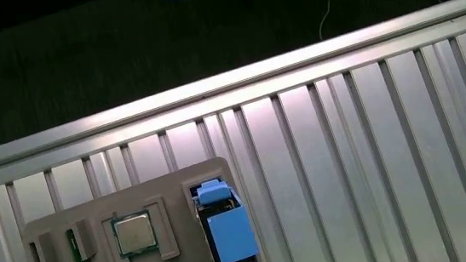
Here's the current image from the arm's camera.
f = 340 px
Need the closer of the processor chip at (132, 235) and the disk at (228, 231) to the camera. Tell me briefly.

That's the disk.

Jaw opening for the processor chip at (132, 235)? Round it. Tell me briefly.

Something like 3 cm.

